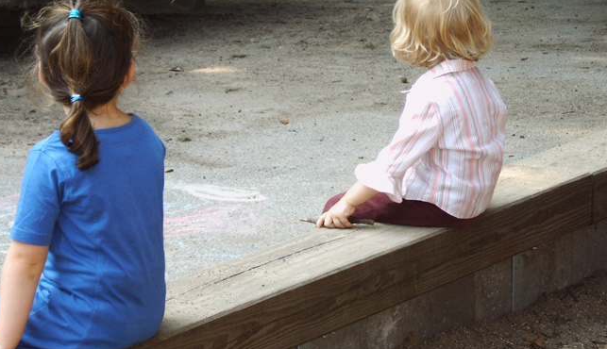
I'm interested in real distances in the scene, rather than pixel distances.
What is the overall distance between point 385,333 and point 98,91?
6.81 feet

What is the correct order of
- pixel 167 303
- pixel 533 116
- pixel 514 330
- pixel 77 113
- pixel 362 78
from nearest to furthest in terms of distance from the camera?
pixel 77 113 < pixel 167 303 < pixel 514 330 < pixel 533 116 < pixel 362 78

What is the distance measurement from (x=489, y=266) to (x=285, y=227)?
96.0 inches

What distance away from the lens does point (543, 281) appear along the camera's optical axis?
6561 mm

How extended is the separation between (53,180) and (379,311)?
1.86m

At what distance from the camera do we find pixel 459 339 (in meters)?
5.88

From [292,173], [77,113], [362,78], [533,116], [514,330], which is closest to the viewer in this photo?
[77,113]

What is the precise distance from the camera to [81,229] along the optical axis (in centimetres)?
373

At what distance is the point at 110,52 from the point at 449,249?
2104mm

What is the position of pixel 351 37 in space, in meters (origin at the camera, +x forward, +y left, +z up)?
(19.48, -0.55, 1.57)

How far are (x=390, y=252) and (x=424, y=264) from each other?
1.06 ft

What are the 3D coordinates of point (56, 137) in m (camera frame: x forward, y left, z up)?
(3.64, 0.53, 0.08)

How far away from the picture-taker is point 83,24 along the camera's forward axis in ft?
11.9

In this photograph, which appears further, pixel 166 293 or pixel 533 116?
pixel 533 116

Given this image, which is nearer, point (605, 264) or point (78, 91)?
point (78, 91)

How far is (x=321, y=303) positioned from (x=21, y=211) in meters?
1.43

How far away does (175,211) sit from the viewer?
29.2 ft

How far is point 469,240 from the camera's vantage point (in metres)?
5.65

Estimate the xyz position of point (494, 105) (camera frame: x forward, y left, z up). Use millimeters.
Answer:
(5244, -585, 213)

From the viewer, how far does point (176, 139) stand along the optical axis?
11.9 metres

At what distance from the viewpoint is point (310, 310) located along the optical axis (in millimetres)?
4787

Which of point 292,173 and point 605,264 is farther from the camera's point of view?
point 292,173

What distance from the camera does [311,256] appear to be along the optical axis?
5.06m
